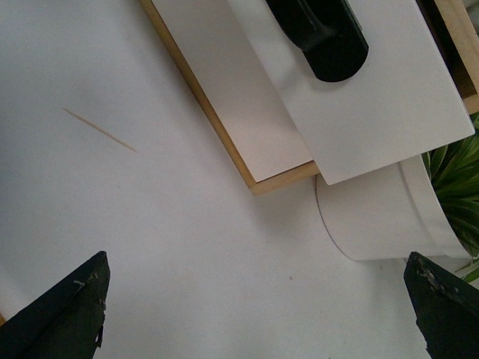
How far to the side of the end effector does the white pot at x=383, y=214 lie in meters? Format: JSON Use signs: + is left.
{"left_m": -0.17}
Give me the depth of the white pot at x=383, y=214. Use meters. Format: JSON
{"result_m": 0.39}
